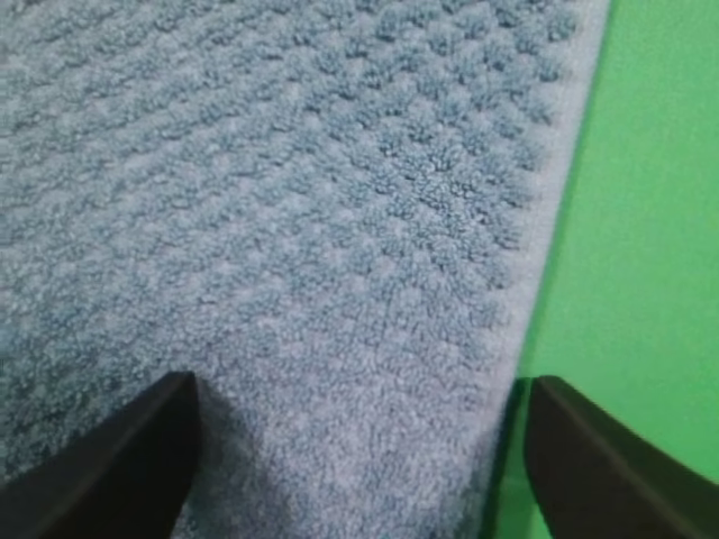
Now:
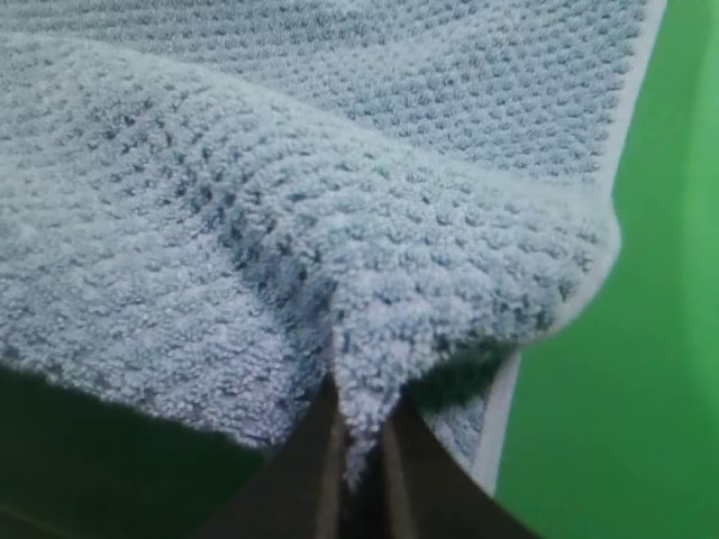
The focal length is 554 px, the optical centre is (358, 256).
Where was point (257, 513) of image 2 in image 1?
on the gripper
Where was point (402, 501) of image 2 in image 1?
on the gripper
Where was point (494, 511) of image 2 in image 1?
on the gripper
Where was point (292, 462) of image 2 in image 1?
on the gripper
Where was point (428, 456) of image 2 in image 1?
on the gripper
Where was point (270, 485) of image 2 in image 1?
on the gripper
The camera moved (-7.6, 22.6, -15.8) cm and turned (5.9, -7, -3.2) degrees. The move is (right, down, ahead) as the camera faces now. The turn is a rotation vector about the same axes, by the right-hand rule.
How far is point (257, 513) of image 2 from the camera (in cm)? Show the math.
Same point in image 1: it moves with the camera, so can't triangulate
Depth by eye: about 7.0 cm
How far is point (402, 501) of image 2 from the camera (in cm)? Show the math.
Same point in image 1: it moves with the camera, so can't triangulate
Depth by eye: about 7.4 cm
